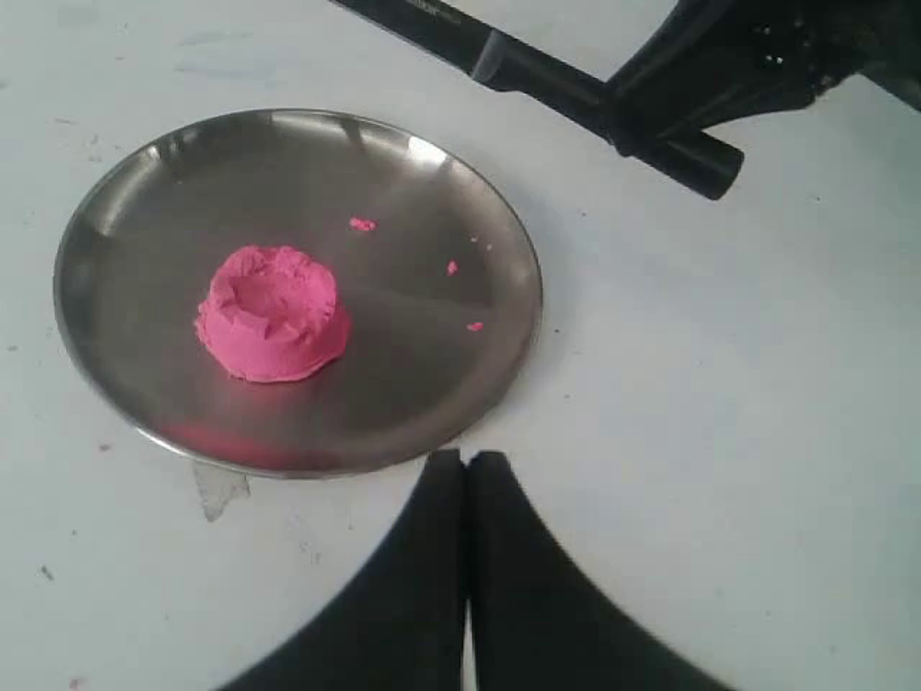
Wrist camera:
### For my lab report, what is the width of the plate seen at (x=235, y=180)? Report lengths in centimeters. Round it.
about 26 cm

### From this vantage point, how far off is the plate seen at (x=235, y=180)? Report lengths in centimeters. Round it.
about 44 cm

